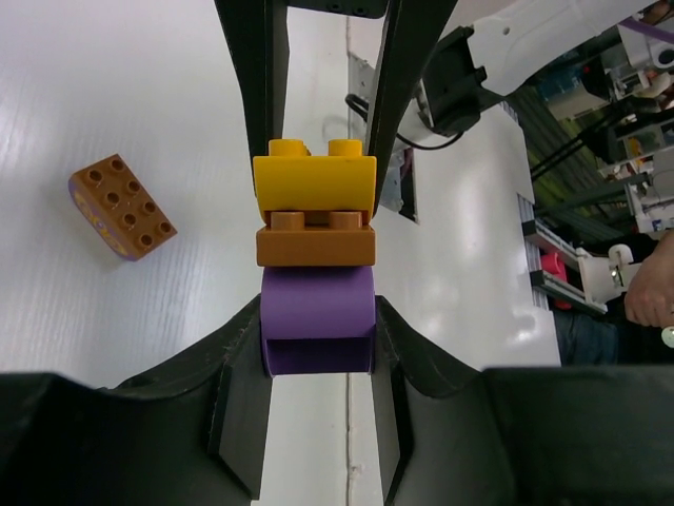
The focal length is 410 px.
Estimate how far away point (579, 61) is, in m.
3.860
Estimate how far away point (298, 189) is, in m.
0.109
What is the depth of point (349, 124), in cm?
49.4
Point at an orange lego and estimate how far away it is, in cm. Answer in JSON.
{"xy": [106, 190], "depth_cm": 25.2}
